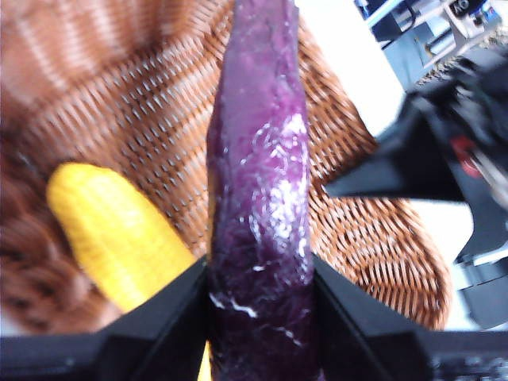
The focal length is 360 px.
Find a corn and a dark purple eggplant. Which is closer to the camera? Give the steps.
Corn: pixel (112, 230), depth ≈ 18.9 cm
Dark purple eggplant: pixel (261, 182), depth ≈ 8.7 cm
Depths: 8.7 < 18.9
Closer: dark purple eggplant
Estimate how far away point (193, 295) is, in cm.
8.6
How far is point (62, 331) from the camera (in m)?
0.169
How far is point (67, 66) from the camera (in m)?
0.215
